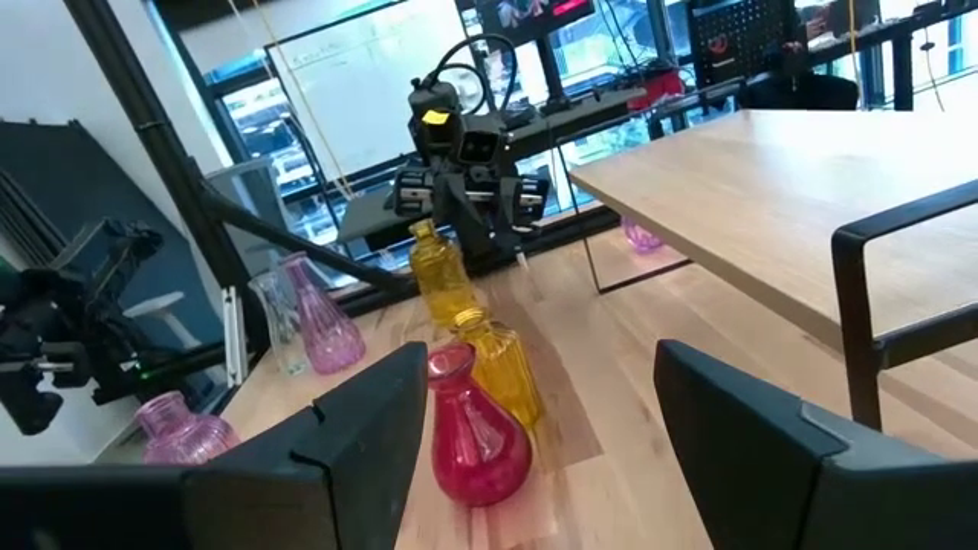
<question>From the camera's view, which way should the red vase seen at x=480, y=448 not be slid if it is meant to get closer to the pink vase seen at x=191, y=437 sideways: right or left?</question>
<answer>right</answer>
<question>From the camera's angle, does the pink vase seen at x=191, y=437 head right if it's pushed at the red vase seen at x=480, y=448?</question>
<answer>yes</answer>
